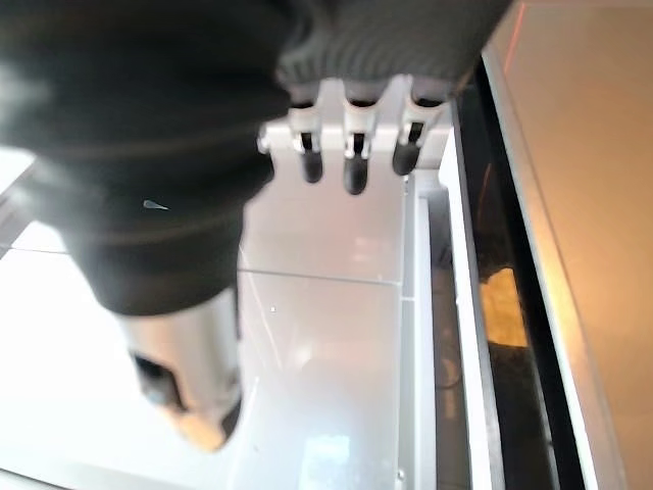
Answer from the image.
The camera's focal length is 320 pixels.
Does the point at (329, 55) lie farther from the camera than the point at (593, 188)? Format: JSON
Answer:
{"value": false}
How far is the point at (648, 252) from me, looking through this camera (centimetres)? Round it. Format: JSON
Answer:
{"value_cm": 18}
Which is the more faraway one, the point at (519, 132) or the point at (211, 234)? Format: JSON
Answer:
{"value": "point at (519, 132)"}
